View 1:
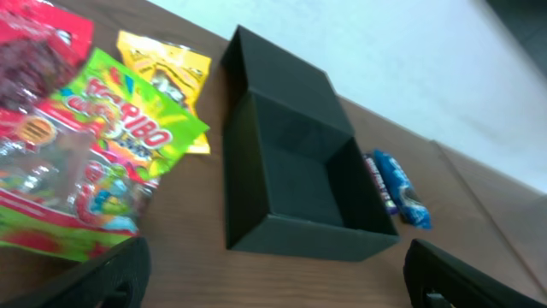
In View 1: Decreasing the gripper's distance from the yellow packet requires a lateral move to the left.
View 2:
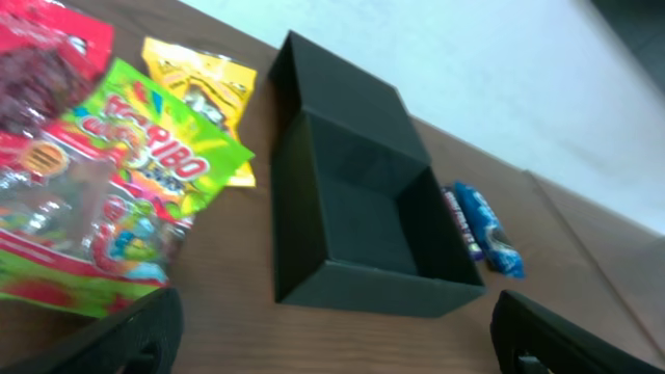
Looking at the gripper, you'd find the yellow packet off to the left in this shot.
